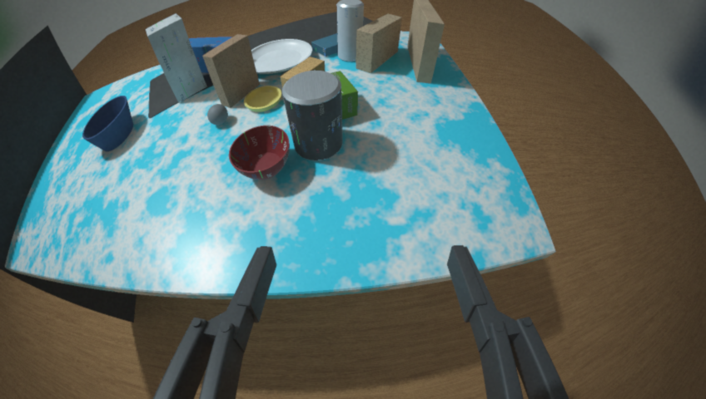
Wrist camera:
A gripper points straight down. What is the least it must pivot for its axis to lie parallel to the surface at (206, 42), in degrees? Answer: 88°.
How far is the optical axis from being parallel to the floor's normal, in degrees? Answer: 31°.
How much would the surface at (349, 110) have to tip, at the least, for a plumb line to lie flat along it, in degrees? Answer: 0°.
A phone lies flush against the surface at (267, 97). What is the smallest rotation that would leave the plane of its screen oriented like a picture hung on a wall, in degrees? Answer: 89°.
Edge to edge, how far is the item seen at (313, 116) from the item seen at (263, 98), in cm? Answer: 8.7 centimeters.
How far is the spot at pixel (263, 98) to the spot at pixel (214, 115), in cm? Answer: 10.2 centimeters.
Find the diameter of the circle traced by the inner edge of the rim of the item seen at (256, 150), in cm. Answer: 8.1 centimeters.
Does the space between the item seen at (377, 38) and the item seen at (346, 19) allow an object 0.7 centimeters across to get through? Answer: Yes.
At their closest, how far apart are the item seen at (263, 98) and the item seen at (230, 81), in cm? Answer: 1.5 centimeters.
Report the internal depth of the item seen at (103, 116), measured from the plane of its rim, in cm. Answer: 6.0 centimeters.
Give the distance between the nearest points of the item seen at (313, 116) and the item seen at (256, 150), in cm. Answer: 0.7 centimeters.
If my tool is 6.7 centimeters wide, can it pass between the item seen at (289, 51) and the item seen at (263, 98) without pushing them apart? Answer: No.
